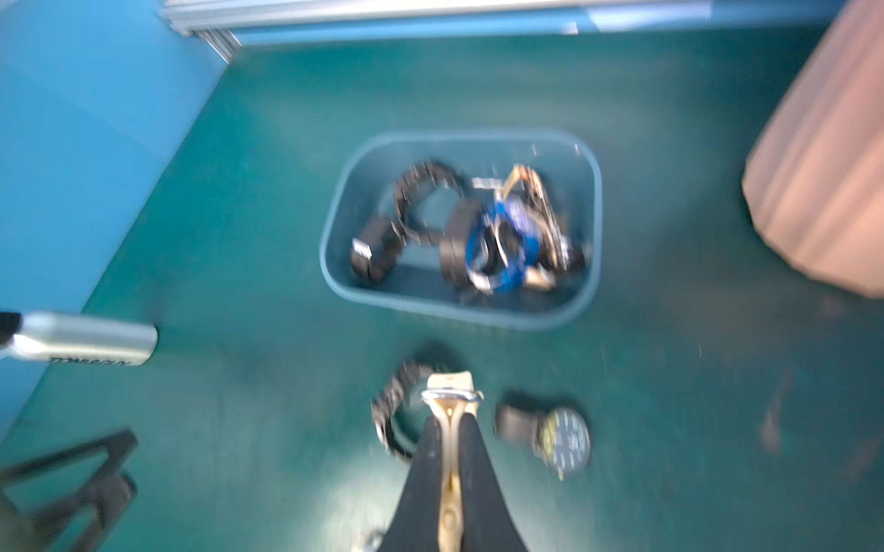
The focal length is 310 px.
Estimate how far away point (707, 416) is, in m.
0.238
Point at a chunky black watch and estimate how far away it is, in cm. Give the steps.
Location: (554, 432)
Opposite edges: (532, 450), (561, 407)
Size in pixels = √((561 - 532)² + (450 - 407)²) = 52 px
Physical size ≈ 3.9 cm
Depth = focal length · physical size / size in pixels = 310 · 3.9 / 52 = 23.2 cm
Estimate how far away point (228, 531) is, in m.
0.294
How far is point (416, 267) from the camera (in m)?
0.336
